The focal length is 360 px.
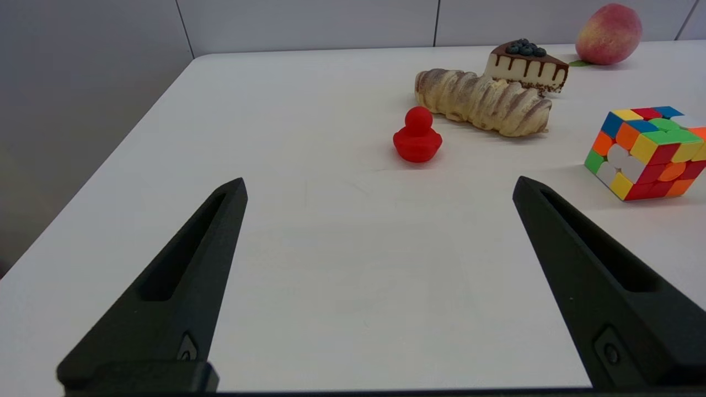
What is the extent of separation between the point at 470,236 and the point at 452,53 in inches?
15.80

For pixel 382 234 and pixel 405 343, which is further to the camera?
pixel 382 234

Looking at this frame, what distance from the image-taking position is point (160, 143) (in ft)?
1.23

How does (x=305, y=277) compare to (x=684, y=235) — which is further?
(x=684, y=235)

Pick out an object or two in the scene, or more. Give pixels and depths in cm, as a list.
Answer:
- red duck (417, 138): 33.1 cm

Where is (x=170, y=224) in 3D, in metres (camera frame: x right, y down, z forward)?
(-0.150, 0.017, 0.283)

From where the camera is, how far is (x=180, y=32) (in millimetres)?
555

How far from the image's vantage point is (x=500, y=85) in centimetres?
36.9

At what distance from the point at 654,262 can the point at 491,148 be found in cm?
16.3

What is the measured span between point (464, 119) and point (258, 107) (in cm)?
24.2

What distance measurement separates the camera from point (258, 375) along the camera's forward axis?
19.2cm

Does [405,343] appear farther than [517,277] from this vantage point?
No

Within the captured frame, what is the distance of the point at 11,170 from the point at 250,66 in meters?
0.58

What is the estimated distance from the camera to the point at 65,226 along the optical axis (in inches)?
11.15

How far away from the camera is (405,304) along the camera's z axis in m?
0.22

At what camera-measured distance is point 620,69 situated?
50.0 centimetres

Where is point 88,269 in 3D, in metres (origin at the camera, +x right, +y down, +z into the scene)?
(-0.192, 0.047, 0.250)

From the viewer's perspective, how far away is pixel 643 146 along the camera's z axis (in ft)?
0.88
